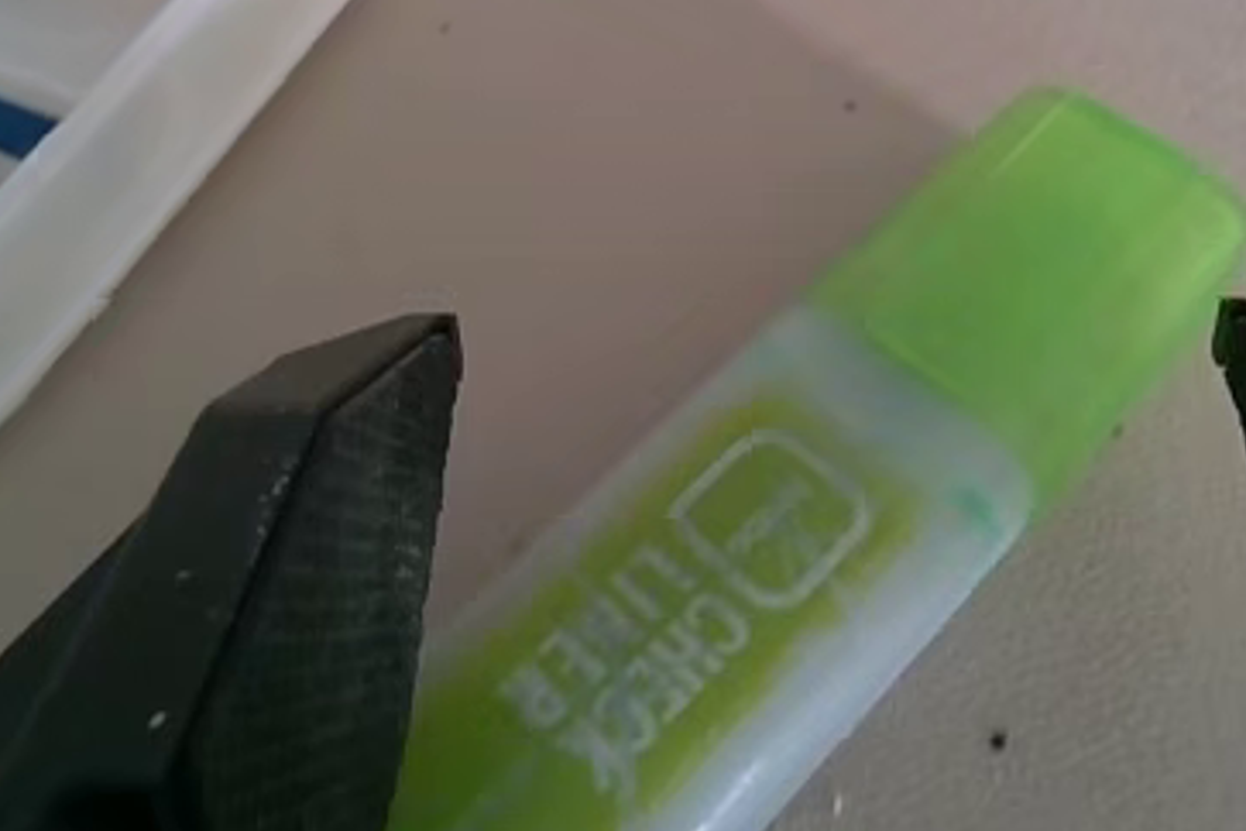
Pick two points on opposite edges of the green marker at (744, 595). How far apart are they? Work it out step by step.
Actual size ~ 2.6 cm
Endpoints: (608, 476), (871, 707)
Size in the image = sqrt((871 - 608)**2 + (707 - 476)**2) = 350 px
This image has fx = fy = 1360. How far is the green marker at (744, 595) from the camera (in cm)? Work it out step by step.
Depth = focal length * actual size / size in the image = 1360 * 2.6 / 350 = 10.1 cm
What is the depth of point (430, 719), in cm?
9.1
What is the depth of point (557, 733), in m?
0.090
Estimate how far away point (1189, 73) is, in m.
0.153
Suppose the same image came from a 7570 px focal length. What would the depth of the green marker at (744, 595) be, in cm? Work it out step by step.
Depth = focal length * actual size / size in the image = 7570 * 2.6 / 350 = 56.2 cm
